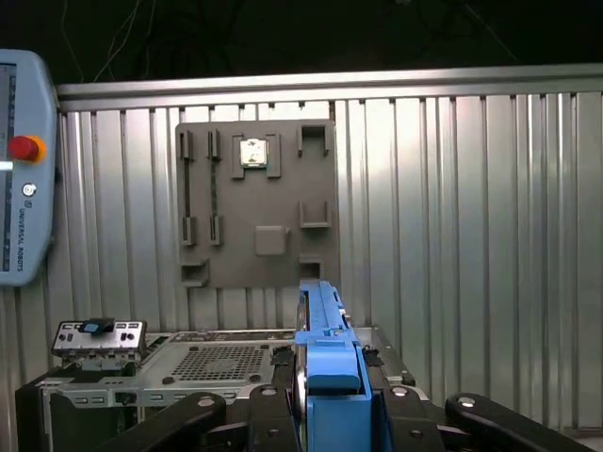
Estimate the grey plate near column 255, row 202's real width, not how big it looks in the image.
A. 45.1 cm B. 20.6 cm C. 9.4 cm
B.
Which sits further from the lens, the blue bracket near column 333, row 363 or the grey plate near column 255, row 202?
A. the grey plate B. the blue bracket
A.
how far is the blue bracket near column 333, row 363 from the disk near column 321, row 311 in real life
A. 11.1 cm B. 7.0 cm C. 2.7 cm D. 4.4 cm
B.
